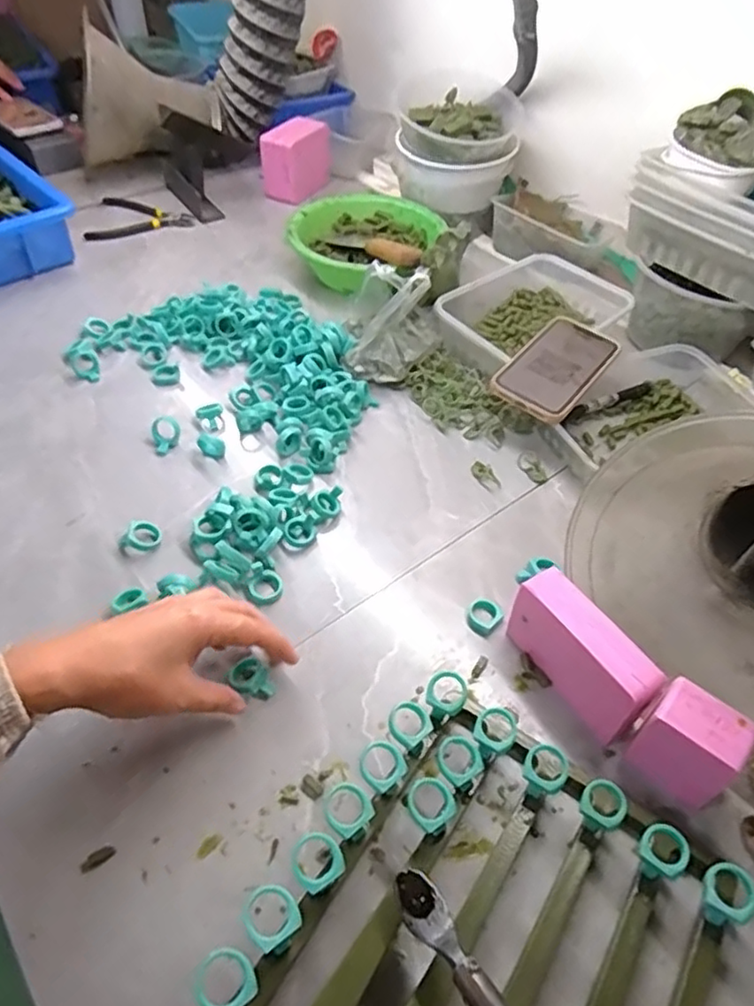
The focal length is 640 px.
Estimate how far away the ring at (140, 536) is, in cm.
54.6
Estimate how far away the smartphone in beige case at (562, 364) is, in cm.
64.8
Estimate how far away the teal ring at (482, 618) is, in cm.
51.0
